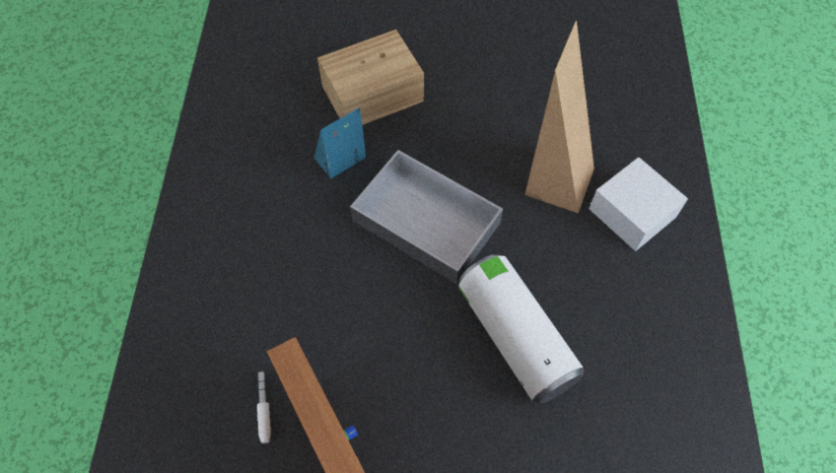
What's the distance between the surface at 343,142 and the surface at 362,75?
0.090 m
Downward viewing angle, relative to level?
62 degrees
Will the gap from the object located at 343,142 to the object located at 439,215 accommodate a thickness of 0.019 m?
yes
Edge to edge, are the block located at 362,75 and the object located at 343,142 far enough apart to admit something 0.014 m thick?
no
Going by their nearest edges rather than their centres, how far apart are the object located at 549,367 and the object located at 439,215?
0.008 m
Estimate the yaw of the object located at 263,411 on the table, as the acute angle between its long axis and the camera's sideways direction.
81 degrees
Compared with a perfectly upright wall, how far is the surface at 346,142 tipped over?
0 degrees
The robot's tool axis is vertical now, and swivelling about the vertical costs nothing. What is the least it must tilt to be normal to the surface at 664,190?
0 degrees
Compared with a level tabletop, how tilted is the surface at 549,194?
90 degrees
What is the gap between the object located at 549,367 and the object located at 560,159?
0.094 m
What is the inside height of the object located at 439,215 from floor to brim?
0.026 m
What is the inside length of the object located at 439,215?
0.123 m
